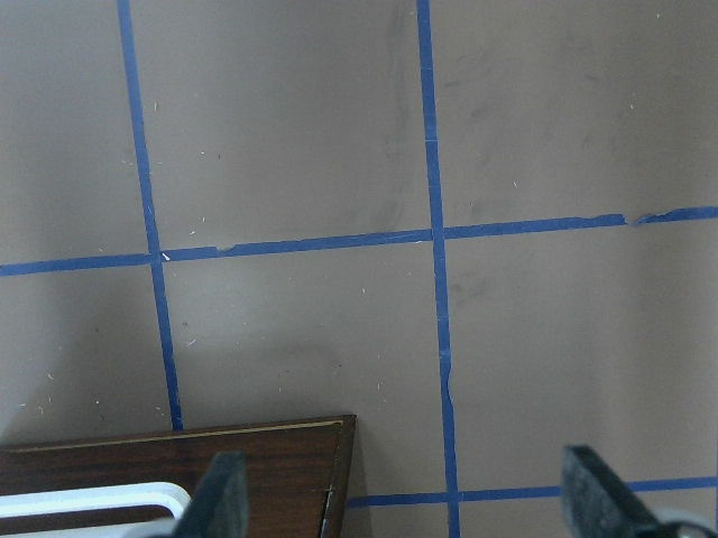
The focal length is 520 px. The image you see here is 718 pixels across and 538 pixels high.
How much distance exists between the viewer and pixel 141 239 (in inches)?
17.68

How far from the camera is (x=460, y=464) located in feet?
1.53

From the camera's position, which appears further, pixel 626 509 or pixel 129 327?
pixel 129 327

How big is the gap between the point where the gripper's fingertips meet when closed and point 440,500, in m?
0.35

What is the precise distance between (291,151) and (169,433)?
27.3cm

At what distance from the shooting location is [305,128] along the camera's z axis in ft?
1.41

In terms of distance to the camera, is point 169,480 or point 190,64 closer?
point 169,480

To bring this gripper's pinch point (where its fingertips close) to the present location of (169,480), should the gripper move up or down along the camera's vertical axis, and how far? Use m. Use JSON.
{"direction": "down", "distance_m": 0.100}

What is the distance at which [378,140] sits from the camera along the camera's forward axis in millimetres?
428

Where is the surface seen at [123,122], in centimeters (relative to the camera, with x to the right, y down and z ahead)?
(-19.8, -12.4, 43.5)

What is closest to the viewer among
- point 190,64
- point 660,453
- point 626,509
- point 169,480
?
point 626,509

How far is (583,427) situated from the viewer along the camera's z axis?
0.46 metres

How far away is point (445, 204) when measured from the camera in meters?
0.43

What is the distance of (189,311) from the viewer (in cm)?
45.7

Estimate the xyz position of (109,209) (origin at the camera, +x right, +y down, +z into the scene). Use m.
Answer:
(-0.215, -0.053, 0.446)

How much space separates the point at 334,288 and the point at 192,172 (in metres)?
0.15

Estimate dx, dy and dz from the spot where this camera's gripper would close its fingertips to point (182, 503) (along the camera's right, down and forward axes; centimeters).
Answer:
(-12.9, 9.4, 17.9)

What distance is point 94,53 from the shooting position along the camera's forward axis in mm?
427

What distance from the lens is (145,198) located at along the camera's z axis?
444 millimetres

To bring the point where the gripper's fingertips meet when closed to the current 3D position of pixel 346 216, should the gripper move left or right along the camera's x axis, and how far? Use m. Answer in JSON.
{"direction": "left", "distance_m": 0.024}

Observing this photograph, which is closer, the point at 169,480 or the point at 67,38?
the point at 169,480

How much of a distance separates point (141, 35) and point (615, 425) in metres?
0.52

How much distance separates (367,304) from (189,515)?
0.34 m

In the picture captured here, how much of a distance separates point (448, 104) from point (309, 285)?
0.619ft

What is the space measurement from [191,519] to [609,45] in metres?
0.44

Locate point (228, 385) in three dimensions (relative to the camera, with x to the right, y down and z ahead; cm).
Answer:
(-11.8, 10.2, 46.5)

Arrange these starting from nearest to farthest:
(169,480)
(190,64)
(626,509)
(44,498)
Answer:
1. (626,509)
2. (44,498)
3. (169,480)
4. (190,64)
